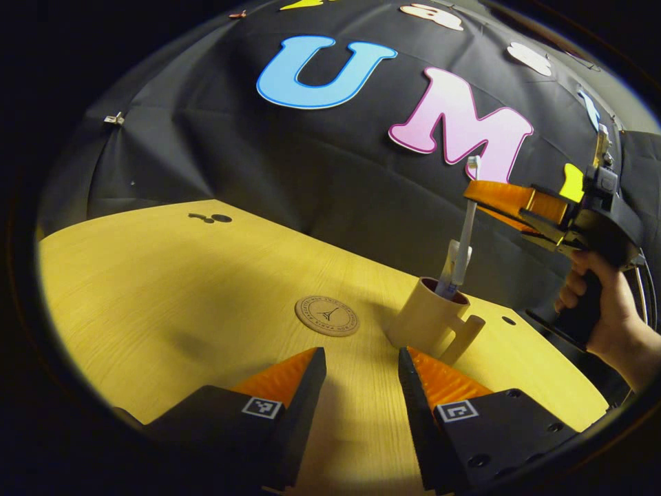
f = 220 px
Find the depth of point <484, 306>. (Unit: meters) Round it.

Roughly 0.53 m.

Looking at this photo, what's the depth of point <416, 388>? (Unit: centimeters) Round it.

8 cm, roughly.

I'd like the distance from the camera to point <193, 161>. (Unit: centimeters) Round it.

Roughly 53 cm from the viewpoint.

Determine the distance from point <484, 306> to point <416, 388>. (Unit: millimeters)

624 mm or so.

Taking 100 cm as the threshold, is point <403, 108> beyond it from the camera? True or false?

False

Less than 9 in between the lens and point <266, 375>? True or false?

True

